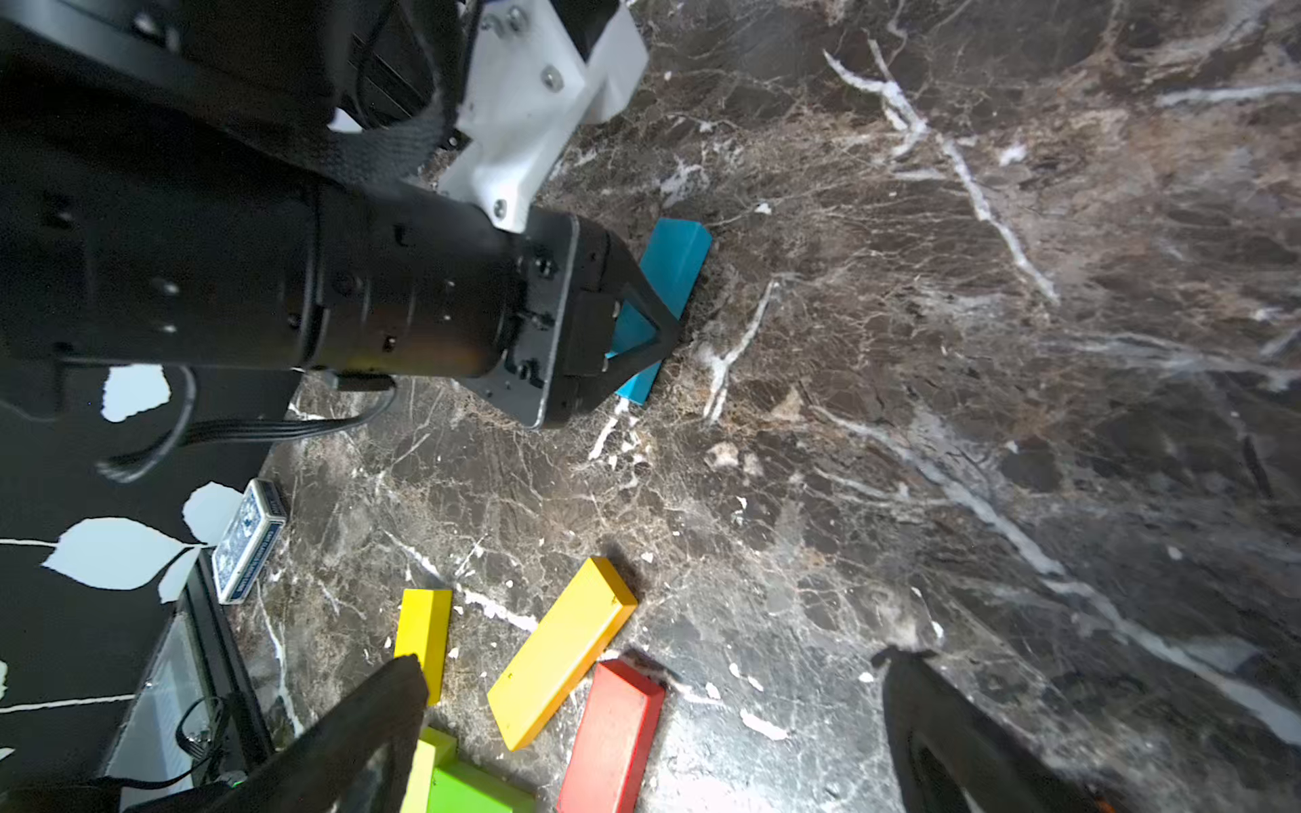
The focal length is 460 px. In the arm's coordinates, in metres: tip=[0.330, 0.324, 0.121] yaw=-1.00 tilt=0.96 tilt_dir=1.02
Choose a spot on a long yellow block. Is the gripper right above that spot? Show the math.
Long yellow block: pixel (593, 605)
Where the gripper would land: (788, 646)
Error right in the image ≈ -0.085 m
Error up in the image ≈ 0.014 m
Image right, in the arm's axes = (cos(yaw), sin(yaw)) = (cos(-1.00), sin(-1.00)) = (0.540, -0.841)
Image up, in the arm's axes = (-sin(yaw), cos(yaw)) = (0.841, 0.540)
Move = error right × image right + error up × image up = -0.085 × (0.540, -0.841) + 0.014 × (0.841, 0.540) = (-0.034, 0.079) m
Goal = tip + move = (0.330, 0.324) + (-0.034, 0.079) = (0.296, 0.403) m
Length of the move = √((-0.034)² + 0.079²) = 0.086 m
Lined up (within 0.02 m)? 0.086 ≥ 0.02, so no
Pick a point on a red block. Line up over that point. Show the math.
Red block: pixel (625, 701)
Where the gripper would land: (788, 646)
Error right in the image ≈ -0.068 m
Error up in the image ≈ -0.022 m
Image right, in the arm's axes = (cos(yaw), sin(yaw)) = (cos(-1.00), sin(-1.00)) = (0.540, -0.841)
Image up, in the arm's axes = (-sin(yaw), cos(yaw)) = (0.841, 0.540)
Move = error right × image right + error up × image up = -0.068 × (0.540, -0.841) + (-0.022) × (0.841, 0.540) = (-0.055, 0.045) m
Goal = tip + move = (0.330, 0.324) + (-0.055, 0.045) = (0.275, 0.369) m
Length of the move = √((-0.055)² + 0.045²) = 0.071 m
Lined up before the move (within 0.02 m)? 0.071 ≥ 0.02, so no
